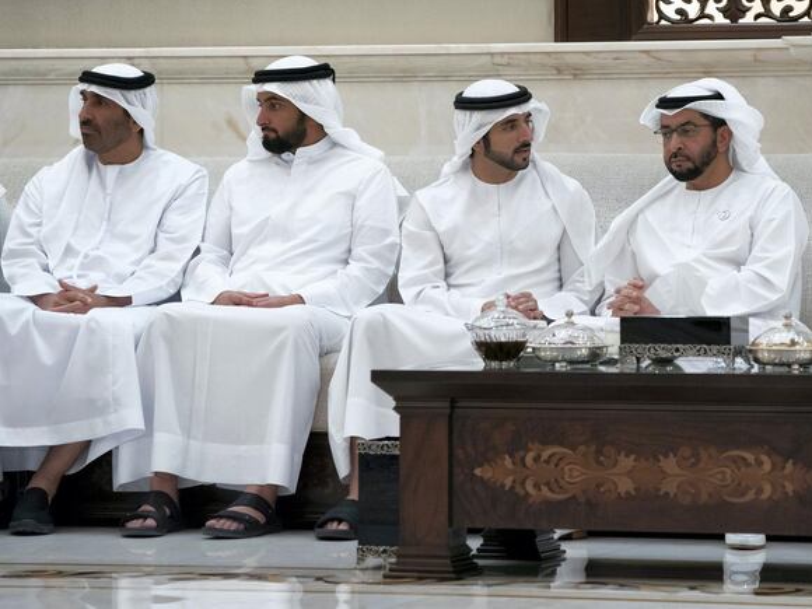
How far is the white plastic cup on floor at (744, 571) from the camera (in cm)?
784.3
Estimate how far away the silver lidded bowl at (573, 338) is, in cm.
779.0
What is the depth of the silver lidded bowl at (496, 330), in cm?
765.0
